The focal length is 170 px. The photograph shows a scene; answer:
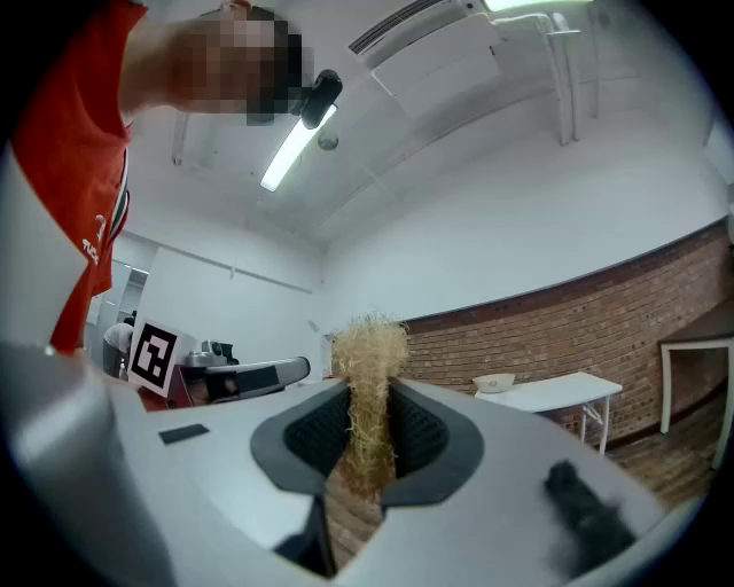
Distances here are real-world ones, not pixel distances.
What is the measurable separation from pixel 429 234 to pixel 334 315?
1779 mm

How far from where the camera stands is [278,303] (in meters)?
2.408

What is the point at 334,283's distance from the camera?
9.361ft

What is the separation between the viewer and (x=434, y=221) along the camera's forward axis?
6.087ft

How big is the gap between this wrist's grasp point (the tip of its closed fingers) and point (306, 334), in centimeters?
275.9

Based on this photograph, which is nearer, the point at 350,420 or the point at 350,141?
the point at 350,420

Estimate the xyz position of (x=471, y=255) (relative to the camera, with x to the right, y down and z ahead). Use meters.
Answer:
(0.979, -0.370, 1.489)

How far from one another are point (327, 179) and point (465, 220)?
6.137 feet

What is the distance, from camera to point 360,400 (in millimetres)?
91

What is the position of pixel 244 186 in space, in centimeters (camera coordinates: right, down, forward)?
(-191.0, -165.8, 207.4)

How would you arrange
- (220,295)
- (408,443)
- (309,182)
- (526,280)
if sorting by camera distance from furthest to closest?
(309,182)
(220,295)
(526,280)
(408,443)

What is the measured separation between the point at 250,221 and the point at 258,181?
0.638 m

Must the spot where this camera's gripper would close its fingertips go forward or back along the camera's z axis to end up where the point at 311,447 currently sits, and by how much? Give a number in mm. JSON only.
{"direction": "back", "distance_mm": 47}

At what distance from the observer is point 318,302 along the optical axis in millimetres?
2948

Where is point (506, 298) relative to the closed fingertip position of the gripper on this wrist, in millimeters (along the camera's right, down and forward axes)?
(1146, -13, 1113)

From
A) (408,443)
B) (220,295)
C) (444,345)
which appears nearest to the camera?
(408,443)

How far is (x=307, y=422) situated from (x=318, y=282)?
3137 mm

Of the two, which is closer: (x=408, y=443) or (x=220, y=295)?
(x=408, y=443)

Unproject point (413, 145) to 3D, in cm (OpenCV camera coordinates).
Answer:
(54.9, -184.6, 172.2)

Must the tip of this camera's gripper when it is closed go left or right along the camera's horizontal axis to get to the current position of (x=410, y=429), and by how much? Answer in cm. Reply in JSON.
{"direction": "right", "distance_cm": 2.7}

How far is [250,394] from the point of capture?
5.28 inches

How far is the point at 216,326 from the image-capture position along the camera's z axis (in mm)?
1697

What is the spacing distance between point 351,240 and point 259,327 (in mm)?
1955

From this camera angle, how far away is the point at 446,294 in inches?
62.07

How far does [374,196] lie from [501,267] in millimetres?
1924

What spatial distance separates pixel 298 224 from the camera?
284.5cm
